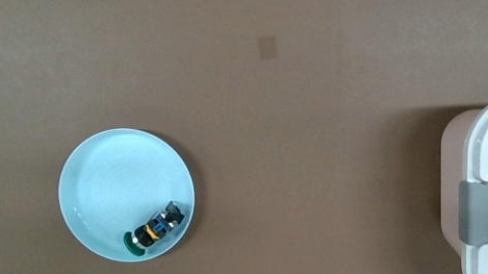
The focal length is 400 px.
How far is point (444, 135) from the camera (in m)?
0.522
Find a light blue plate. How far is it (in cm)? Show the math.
Location: (111, 185)
Edge pixels: (58, 195), (195, 195)
Apparent span = 195 − 58 = 137 px
Actual span ≈ 18.6 cm
Distance = focal length × actual span ÷ apparent span = 400 × 18.6 ÷ 137 = 54.3 cm
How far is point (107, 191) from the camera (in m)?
0.559
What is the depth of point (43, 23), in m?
0.534
